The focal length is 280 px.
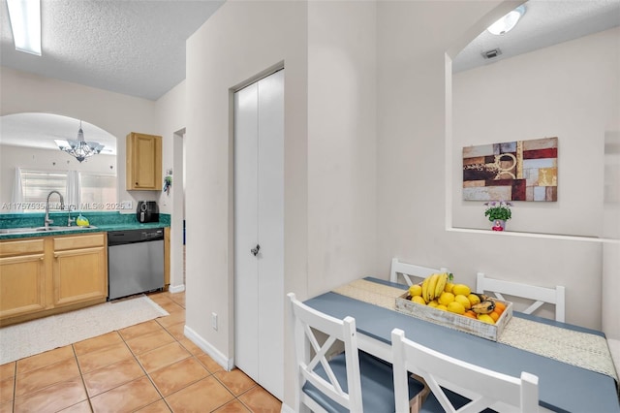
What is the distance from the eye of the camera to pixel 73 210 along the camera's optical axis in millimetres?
3682

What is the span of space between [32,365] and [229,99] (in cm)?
259

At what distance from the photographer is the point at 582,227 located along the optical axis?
8.11 ft

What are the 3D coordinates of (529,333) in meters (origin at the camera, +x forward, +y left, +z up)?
(1.14, -0.90, -0.52)

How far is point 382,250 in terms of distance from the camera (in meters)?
2.00

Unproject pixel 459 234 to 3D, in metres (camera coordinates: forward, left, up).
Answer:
(1.66, -0.89, -0.16)

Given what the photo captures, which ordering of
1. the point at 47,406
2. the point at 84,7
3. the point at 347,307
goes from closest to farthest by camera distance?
the point at 347,307, the point at 47,406, the point at 84,7

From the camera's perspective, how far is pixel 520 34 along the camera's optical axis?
2.44 metres

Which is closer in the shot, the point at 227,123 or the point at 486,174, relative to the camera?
the point at 227,123

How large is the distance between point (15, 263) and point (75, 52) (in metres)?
2.23

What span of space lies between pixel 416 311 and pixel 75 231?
3.68 metres

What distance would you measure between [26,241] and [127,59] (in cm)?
218

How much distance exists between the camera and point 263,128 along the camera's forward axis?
188 cm

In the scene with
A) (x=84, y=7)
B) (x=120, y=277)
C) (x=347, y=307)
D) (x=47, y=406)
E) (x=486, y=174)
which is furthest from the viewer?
(x=120, y=277)

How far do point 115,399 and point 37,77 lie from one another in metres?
3.76

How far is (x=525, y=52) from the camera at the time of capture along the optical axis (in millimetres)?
2713

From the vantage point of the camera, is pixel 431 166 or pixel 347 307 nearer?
pixel 347 307

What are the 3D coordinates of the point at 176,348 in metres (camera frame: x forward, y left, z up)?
(2.44, 1.17, -1.25)

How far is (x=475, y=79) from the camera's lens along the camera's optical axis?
9.99ft

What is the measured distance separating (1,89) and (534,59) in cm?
562

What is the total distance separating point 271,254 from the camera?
182 centimetres

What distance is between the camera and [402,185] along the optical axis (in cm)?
190

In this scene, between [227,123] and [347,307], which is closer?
[347,307]
